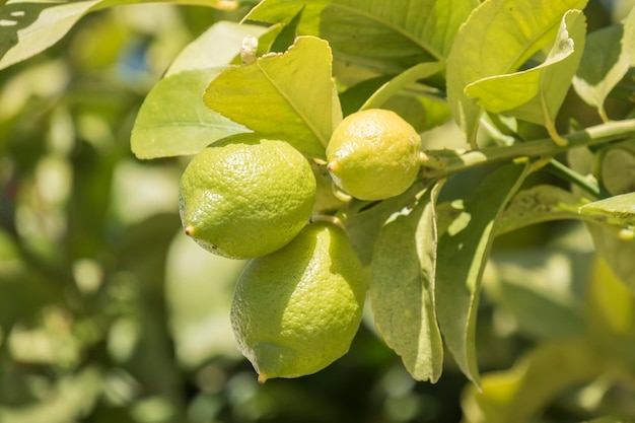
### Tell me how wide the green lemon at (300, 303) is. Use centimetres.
Roughly 5.4 cm.

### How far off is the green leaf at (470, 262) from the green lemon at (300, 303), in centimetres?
Roughly 9.0 cm.

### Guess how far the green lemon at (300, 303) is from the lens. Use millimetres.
Roughly 597 mm.

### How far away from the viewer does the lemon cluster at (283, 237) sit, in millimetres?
Roughly 604 mm.

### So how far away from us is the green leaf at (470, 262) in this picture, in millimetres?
Roughly 644 mm.

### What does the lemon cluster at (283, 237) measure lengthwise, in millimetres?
Roughly 116 mm.

